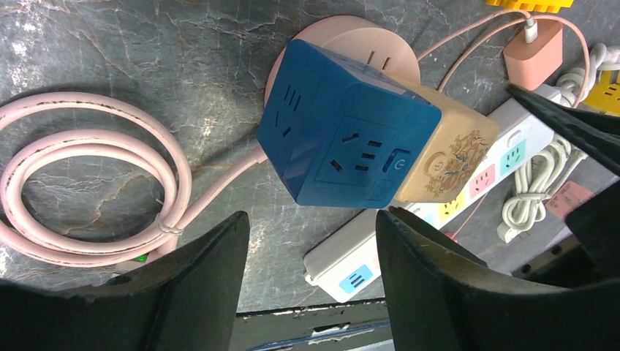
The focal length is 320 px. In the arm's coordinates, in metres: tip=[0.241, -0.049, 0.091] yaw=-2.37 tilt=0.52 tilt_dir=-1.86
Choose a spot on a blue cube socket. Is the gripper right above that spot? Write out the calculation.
Blue cube socket: pixel (347, 127)
Where the gripper would land: (259, 144)
Offset right in the image ≈ 0.014 m
Offset up in the image ≈ 0.045 m
Image right, in the arm's axes = (cos(yaw), sin(yaw)) = (cos(-2.37), sin(-2.37)) = (-0.717, -0.697)
Image up, in the arm's axes = (-sin(yaw), cos(yaw)) = (0.697, -0.717)
Move = offset right × image right + offset up × image up = 0.014 × (-0.717, -0.697) + 0.045 × (0.697, -0.717) = (0.021, -0.042) m
New position = tip + move = (0.241, -0.049) + (0.021, -0.042) = (0.262, -0.091) m
Distance to move = √(0.021² + (-0.042)²) = 0.047 m
Lined up (within 0.02 m)? 0.047 ≥ 0.02, so no
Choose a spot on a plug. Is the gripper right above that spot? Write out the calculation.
Plug: pixel (532, 58)
Where the gripper would land: (259, 144)
Offset right in the image ≈ 0.232 m
Offset up in the image ≈ 0.028 m
Image right, in the arm's axes = (cos(yaw), sin(yaw)) = (cos(-2.37), sin(-2.37)) = (-0.717, -0.697)
Image up, in the arm's axes = (-sin(yaw), cos(yaw)) = (0.697, -0.717)
Move = offset right × image right + offset up × image up = 0.232 × (-0.717, -0.697) + 0.028 × (0.697, -0.717) = (-0.147, -0.182) m
New position = tip + move = (0.241, -0.049) + (-0.147, -0.182) = (0.094, -0.231) m
Distance to move = √((-0.147)² + (-0.182)²) = 0.234 m
Lined up (within 0.02 m)? 0.234 ≥ 0.02, so no
